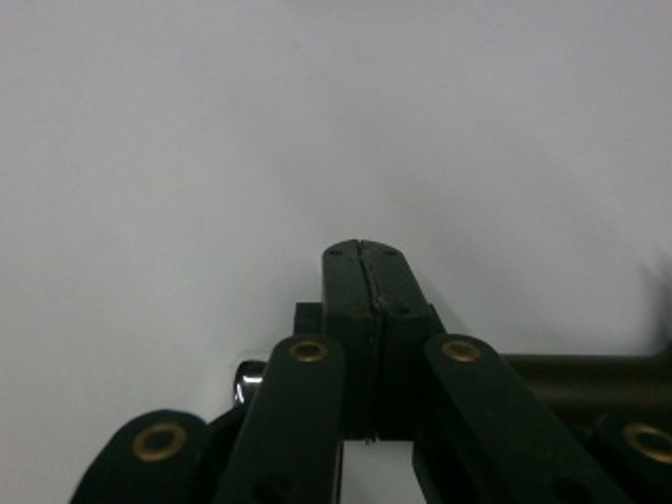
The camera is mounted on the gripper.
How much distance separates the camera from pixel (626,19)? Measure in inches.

About 6.1 in.

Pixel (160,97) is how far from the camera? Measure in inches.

Approximately 5.5 in.

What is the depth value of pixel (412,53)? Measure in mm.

I'd estimate 147 mm.

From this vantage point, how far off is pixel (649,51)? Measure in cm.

15.1 cm from the camera.

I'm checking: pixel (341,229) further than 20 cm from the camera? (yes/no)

No

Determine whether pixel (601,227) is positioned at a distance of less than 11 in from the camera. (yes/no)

Yes

